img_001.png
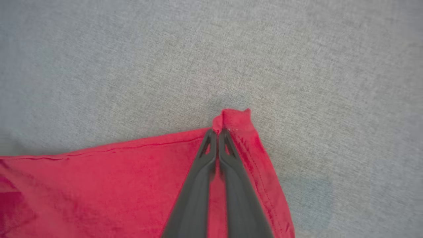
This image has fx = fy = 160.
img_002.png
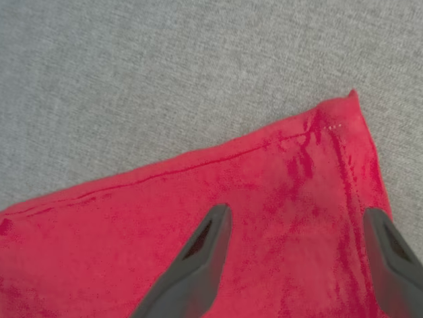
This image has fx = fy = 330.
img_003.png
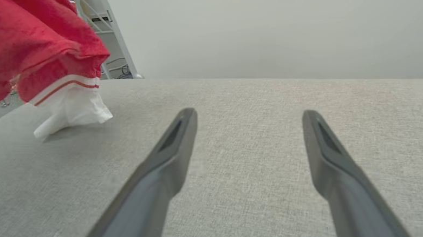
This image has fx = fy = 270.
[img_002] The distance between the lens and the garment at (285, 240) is 14.7cm.
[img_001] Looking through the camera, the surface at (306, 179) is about 13.2cm away.
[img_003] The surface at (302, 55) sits 61.2cm from the camera.
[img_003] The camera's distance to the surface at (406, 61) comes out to 51.6cm.
